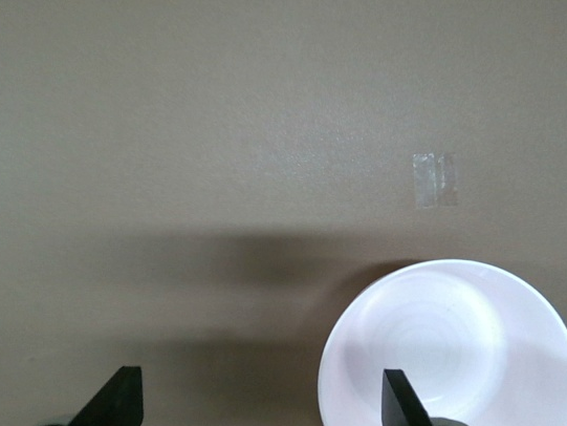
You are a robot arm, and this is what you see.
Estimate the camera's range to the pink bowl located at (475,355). 22.2 centimetres
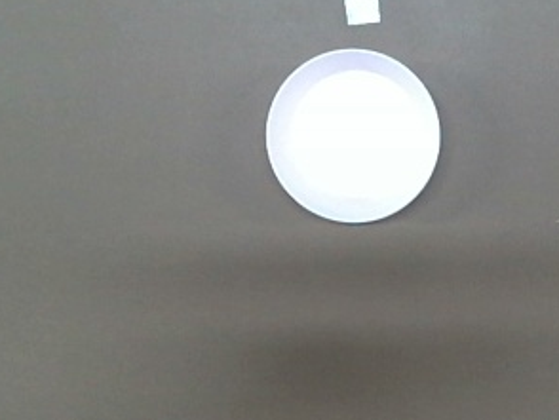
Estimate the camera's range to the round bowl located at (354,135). 53.8 centimetres
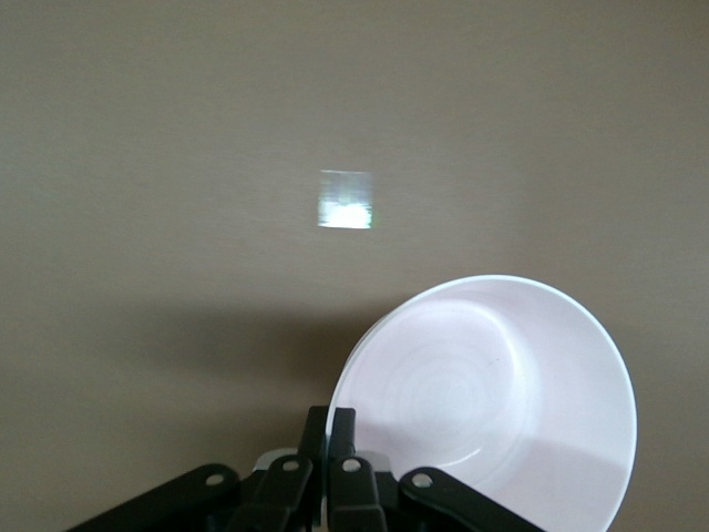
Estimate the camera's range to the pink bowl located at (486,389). 19.5 centimetres
